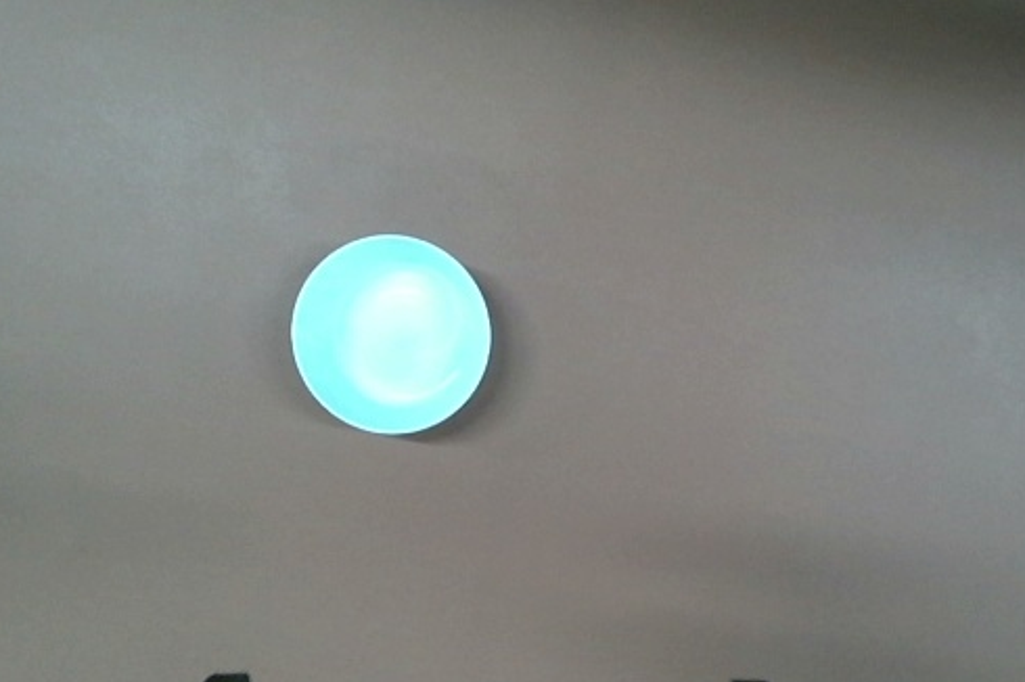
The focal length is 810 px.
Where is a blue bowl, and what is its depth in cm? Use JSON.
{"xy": [390, 325], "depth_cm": 52.7}
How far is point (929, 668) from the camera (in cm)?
55.9
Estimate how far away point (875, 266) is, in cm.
53.4
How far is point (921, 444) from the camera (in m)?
0.545
